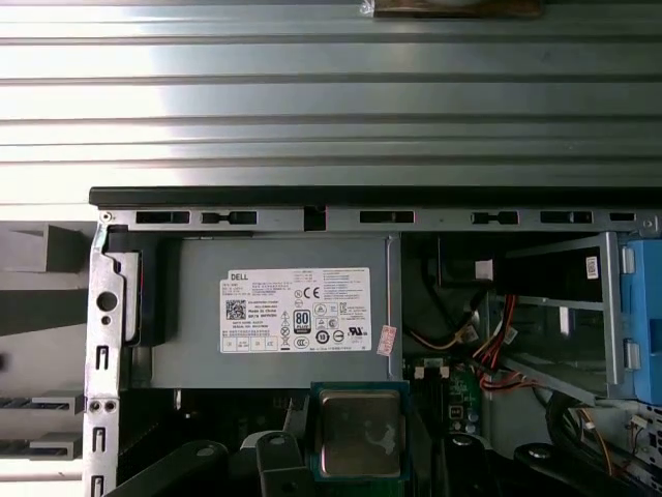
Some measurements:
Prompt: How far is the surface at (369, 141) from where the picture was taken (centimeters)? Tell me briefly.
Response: Relative to the camera, the surface at (369, 141) sits at a depth of 38.1 centimeters.

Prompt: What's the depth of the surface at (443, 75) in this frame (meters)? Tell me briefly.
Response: The surface at (443, 75) is at a depth of 0.386 meters.

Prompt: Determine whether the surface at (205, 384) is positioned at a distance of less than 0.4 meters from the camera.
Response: yes

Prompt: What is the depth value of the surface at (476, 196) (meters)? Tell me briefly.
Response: Relative to the camera, the surface at (476, 196) sits at a depth of 0.205 meters.

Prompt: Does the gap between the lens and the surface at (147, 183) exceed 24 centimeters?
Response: yes

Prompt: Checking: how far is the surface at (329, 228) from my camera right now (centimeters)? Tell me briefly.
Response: The surface at (329, 228) appears at a camera distance of 20.4 centimeters.

